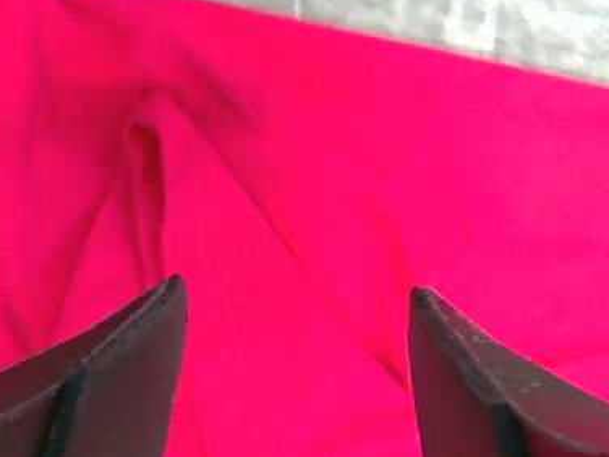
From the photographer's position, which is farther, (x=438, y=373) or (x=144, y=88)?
(x=144, y=88)

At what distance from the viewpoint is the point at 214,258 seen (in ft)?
0.780

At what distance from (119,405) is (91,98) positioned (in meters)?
0.123

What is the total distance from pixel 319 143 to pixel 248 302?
6.8 cm

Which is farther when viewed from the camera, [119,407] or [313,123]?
[313,123]

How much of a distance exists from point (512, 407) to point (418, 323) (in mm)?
63

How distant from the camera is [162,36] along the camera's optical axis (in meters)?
0.204

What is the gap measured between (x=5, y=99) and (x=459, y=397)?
0.154m

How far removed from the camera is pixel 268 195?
24.2 centimetres

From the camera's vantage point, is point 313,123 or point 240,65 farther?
point 313,123

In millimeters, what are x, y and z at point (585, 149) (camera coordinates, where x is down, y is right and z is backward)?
(-41, 147, -326)

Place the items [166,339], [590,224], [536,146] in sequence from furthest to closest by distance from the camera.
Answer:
[590,224], [536,146], [166,339]

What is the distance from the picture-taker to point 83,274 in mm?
215

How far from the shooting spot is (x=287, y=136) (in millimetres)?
238

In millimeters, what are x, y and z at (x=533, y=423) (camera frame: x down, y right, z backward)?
(22, 25, -69)

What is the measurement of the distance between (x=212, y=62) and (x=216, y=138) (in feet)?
0.086

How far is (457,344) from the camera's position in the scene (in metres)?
0.105

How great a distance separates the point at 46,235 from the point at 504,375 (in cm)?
16.0

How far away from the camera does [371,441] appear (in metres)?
0.317

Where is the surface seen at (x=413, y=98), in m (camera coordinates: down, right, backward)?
(-0.054, 0.045, -0.260)

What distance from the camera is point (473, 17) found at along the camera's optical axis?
27.0cm

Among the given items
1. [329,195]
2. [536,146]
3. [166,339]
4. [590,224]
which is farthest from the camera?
[590,224]

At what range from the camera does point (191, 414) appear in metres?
0.257
